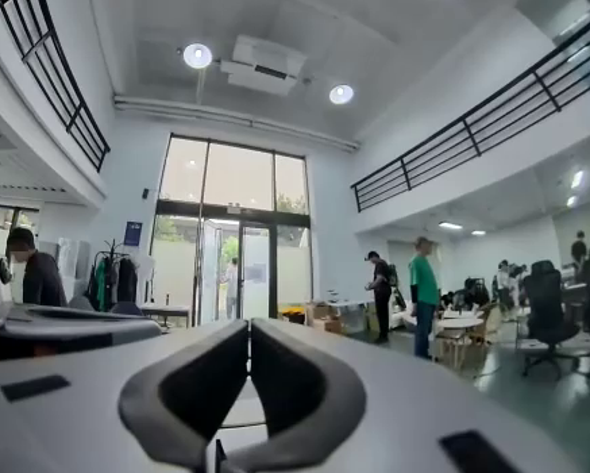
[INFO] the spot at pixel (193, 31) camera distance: 254.0 centimeters.
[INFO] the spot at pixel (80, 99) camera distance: 154.8 centimeters.
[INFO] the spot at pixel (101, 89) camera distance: 210.1 centimeters.
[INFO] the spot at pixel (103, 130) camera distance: 251.1 centimeters.
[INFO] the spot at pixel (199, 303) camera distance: 355.5 centimeters.
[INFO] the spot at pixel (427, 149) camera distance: 363.5 centimeters.
